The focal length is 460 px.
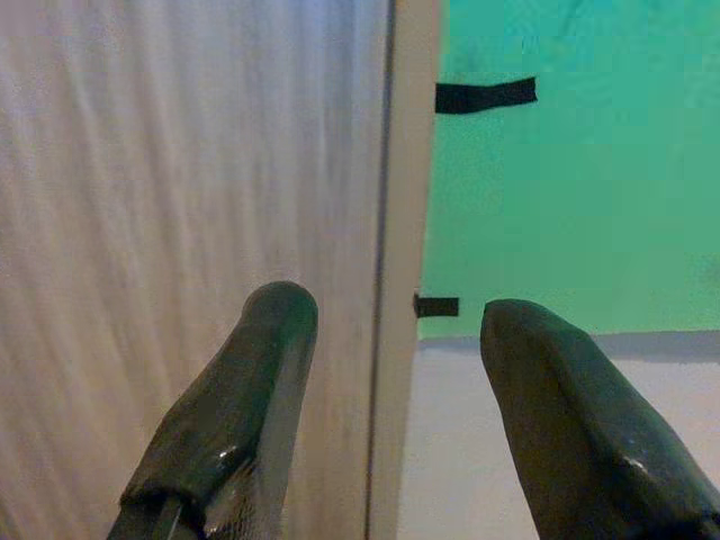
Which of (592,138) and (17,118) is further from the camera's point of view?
(17,118)

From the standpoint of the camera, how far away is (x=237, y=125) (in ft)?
1.411

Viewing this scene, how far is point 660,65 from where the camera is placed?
0.905 feet

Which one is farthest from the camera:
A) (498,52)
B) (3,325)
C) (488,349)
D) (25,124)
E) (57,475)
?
(57,475)

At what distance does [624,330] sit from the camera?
366mm

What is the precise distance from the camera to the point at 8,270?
0.468 metres

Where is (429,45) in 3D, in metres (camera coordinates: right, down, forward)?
(0.039, -0.133, 0.267)

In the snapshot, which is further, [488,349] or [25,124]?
[25,124]

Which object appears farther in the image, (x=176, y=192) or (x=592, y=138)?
(x=176, y=192)

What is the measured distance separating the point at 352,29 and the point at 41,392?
1.771ft

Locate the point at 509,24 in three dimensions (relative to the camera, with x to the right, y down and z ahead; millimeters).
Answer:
(85, -143, 260)

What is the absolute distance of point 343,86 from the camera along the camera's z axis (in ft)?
1.399

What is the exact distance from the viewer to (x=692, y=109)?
28.9 cm

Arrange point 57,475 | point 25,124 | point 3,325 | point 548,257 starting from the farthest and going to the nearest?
point 57,475, point 3,325, point 25,124, point 548,257

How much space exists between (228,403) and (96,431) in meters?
0.640

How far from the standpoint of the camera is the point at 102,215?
452 millimetres

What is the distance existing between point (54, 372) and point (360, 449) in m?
0.404

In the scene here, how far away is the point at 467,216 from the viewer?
313 mm

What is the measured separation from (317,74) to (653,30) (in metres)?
0.265

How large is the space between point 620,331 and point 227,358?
1.237ft

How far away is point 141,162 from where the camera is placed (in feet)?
1.419

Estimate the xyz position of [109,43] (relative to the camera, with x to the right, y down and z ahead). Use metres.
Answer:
(-0.215, -0.194, 0.384)

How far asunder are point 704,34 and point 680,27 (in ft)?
0.056
